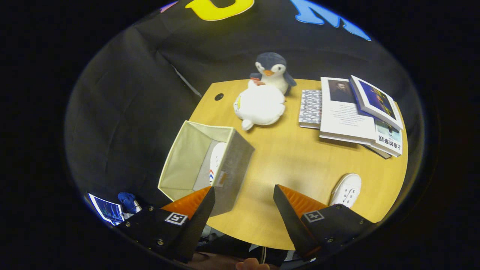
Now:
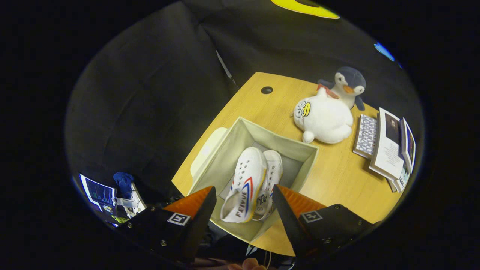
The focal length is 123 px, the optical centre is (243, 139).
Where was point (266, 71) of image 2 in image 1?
[219, 80]
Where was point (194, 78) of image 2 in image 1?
[164, 101]
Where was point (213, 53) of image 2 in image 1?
[174, 75]
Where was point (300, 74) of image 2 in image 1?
[245, 75]
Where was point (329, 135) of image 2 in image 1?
[261, 118]
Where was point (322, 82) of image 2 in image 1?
[252, 75]
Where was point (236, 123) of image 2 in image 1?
[184, 126]
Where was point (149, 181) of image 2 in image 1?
[148, 198]
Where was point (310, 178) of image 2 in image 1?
[258, 162]
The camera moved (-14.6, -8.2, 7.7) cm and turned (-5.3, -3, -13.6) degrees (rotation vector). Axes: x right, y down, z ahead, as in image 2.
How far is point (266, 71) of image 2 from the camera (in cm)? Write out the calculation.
Same point in image 1: (219, 80)
Lens distortion: too large to triangulate
Estimated depth ~ 62.5 cm
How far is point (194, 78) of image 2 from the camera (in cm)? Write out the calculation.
Same point in image 1: (164, 101)
Lens distortion: too large to triangulate
Estimated depth ~ 70.5 cm
